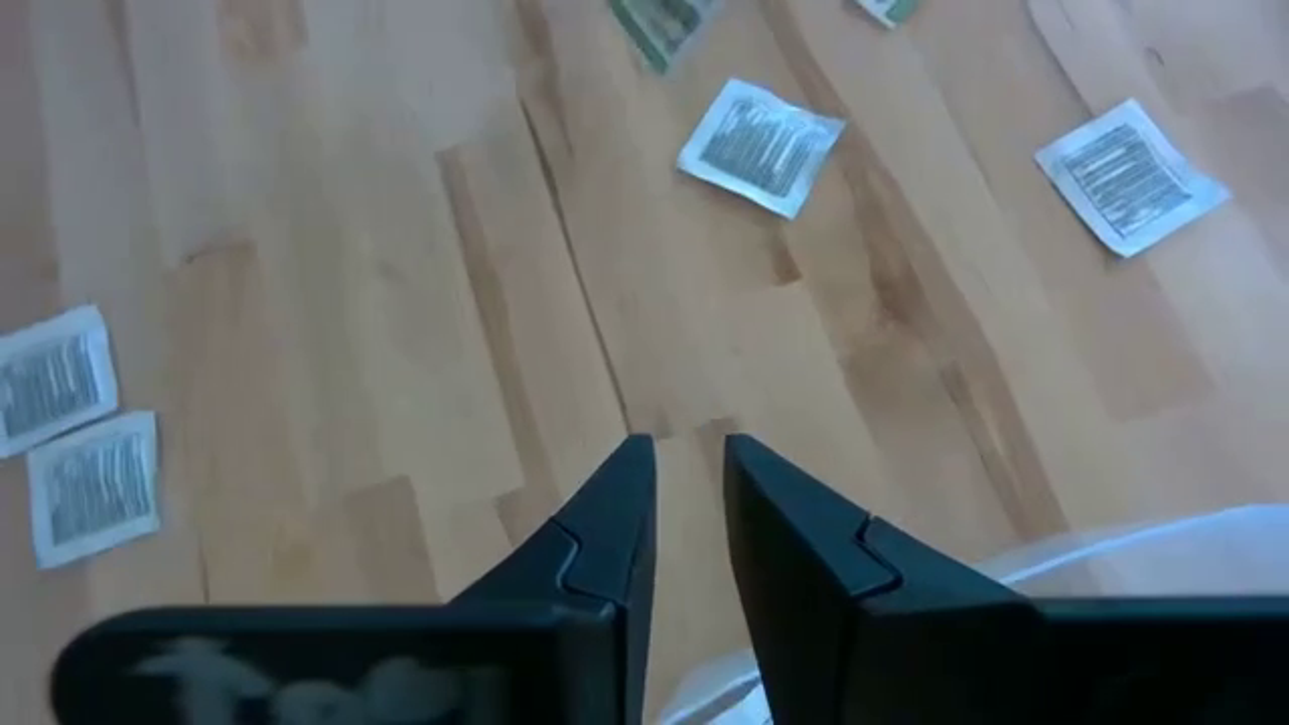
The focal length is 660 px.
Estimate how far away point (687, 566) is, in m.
0.245
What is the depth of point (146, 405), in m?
0.274
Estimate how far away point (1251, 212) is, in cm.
26.4
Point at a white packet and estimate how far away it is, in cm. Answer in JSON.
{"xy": [758, 143], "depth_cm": 28.4}
